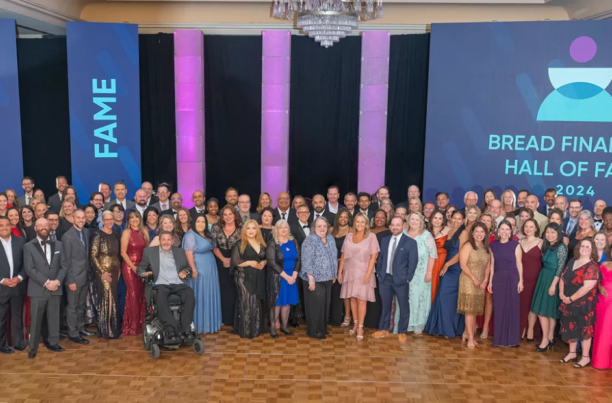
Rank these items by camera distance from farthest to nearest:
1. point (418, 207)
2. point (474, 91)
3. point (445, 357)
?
point (474, 91) > point (418, 207) > point (445, 357)

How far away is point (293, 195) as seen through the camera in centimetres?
1049

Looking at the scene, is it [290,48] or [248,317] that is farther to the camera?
[290,48]

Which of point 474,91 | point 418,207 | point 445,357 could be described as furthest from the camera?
point 474,91

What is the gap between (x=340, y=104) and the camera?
10180mm

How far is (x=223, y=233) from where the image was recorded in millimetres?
6402

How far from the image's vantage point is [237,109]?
33.6ft

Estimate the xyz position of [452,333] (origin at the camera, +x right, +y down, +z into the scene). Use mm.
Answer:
(1615, 1461, 6395)

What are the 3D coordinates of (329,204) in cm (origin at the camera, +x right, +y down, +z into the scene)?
(32, 4, 779)

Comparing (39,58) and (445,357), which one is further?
(39,58)

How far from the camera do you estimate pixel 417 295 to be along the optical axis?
20.9ft

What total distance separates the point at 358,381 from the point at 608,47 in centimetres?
658

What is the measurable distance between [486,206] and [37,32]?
8341 mm

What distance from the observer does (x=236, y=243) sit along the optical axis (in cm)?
619

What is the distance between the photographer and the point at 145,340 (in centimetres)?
584

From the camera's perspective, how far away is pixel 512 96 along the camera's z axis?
29.7ft

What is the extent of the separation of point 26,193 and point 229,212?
369cm

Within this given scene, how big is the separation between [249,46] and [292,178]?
2431mm

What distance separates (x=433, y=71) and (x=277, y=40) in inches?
103

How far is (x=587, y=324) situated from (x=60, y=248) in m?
5.26

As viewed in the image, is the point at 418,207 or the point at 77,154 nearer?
the point at 418,207

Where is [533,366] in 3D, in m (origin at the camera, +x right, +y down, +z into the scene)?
(2.26, 1.64, 5.77)

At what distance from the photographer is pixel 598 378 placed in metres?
5.51
